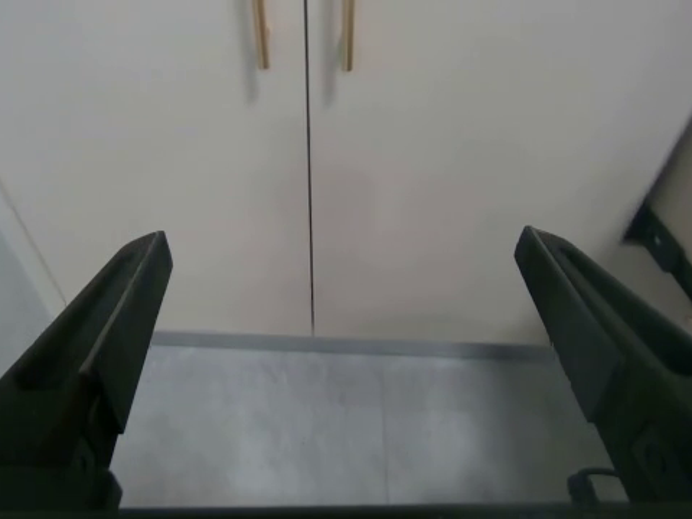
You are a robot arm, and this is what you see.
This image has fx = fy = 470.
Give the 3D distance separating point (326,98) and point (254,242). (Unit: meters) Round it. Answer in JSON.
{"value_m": 0.23}
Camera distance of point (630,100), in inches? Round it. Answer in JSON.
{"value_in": 20}
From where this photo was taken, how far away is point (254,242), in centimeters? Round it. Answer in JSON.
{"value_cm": 65}
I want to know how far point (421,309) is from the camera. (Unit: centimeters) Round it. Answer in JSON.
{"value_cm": 74}
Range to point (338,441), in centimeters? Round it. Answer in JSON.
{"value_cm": 78}
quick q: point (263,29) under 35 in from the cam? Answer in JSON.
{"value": true}
